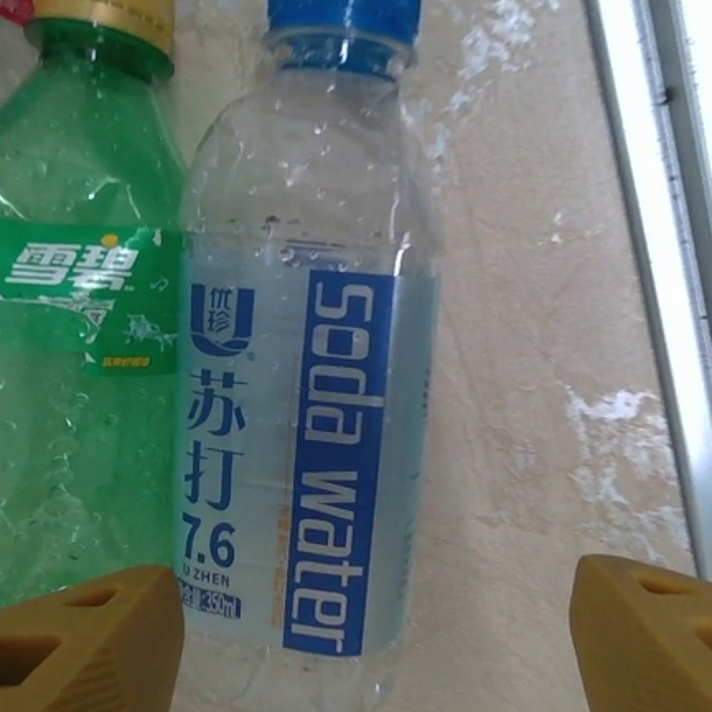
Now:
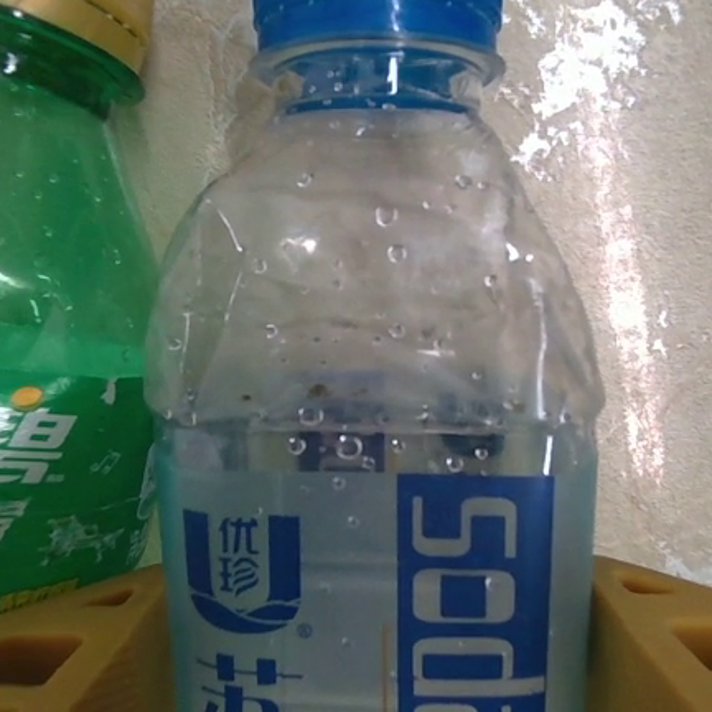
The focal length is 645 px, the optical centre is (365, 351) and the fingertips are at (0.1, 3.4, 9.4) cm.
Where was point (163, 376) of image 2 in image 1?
[188, 206]
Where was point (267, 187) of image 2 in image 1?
[259, 108]
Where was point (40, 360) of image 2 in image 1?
[116, 220]
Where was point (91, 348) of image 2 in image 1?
[146, 214]
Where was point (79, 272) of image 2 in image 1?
[138, 172]
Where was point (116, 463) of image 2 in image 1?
[166, 286]
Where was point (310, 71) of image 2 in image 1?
[294, 45]
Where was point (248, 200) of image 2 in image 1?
[248, 115]
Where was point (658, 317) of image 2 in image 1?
[554, 217]
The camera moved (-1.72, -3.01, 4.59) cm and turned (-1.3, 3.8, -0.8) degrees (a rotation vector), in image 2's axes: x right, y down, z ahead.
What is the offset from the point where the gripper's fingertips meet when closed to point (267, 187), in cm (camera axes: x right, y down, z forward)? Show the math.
Same point in image 1: (259, 108)
Lens distortion: small
Corrected for the turn = (259, 108) rotated by (1.3, -3.8, 0.8) degrees = (217, 86)
Parallax in y = 86 - 187 = -101 px
Pixels from centre = 86 - 351 = -265 px
Depth = (focal length × move down - pixels from centre × move ahead) / parallax = (645 × (-3.01) - (-265) × 4.59) / (-101) = (-1941.45 - (-1216.35)) / (-101) = -725.1 / (-101) = 7.2 cm
Right of the camera = (x - centre x) × depth / focal length = (267 - 365) × 7.2 / 645 = -1.1 cm
Down from the camera = (y - centre y) × depth / focal length = (187 - 351) × 7.2 / 645 = -1.8 cm
From the fingertips = (right, down, depth) - fingertips = (-1.1, -1.8, 7.2) - (0.1, 3.4, 9.4) = (-1.2, -5.2, -2.2) cm
Would the fingertips close on that exact spot? no
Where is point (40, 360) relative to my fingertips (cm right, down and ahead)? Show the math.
Same point in image 1: (116, 220)
Lens distortion: small
Corrected for the turn = (116, 220) rotated by (1.3, -3.8, 0.8) degrees = (66, 197)
Parallax in y = 197 - 360 = -163 px
Pixels from centre = 197 - 351 = -154 px
Depth = (focal length × move down - pixels from centre × move ahead) / parallax = (645 × (-3.01) - (-154) × 4.59) / (-163) = (-1941.45 - (-706.86)) / (-163) = -1234.59 / (-163) = 7.6 cm
Right of the camera = (x - centre x) × depth / focal length = (40 - 365) × 7.6 / 645 = -3.8 cm
Down from the camera = (y - centre y) × depth / focal length = (360 - 351) × 7.6 / 645 = 0.1 cm
From the fingertips = (right, down, depth) - fingertips = (-3.8, 0.1, 7.6) - (0.1, 3.4, 9.4) = (-3.9, -3.3, -1.8) cm
Would the fingertips close on that exact spot? no
